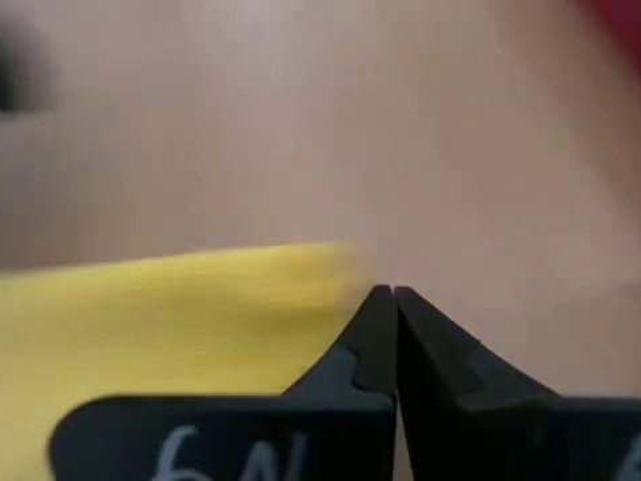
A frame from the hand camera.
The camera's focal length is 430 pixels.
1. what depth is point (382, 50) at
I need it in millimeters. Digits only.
163
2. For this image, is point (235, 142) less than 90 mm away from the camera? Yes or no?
No.
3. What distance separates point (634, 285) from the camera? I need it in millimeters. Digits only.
122
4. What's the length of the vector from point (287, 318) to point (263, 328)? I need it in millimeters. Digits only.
7
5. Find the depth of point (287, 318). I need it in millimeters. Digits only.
122
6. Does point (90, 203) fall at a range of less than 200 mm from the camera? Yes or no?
Yes.
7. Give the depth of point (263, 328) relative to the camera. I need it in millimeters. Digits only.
121
